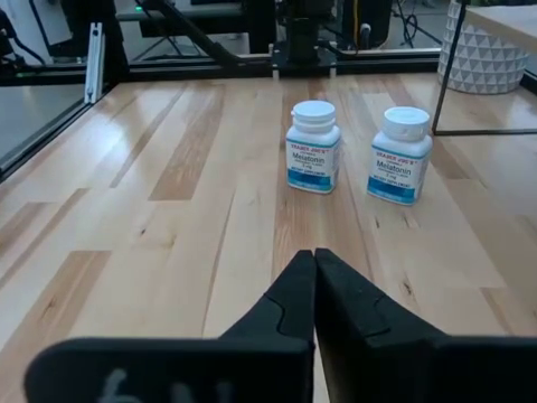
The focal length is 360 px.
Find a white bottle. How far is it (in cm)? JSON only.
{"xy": [403, 140], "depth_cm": 31.7}
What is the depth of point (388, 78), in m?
0.662
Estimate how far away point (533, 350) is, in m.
0.035
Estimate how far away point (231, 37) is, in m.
1.252
